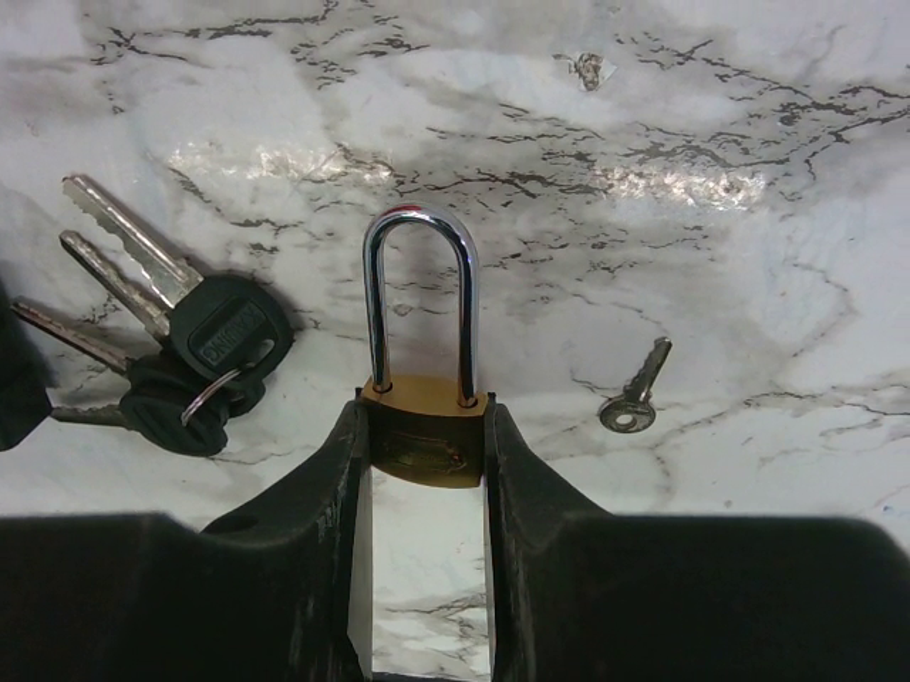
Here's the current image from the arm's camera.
State the distance between the gripper fingertips and the steel shackle at (437, 219). Round it.
Answer:
6 centimeters
State the distance between the gripper fingertips and the brass padlock at (424, 418). Round it.
Answer:
2 centimeters
State the distance between the gripper fingertips and the key at (627, 412). Round it.
Answer:
6 centimeters
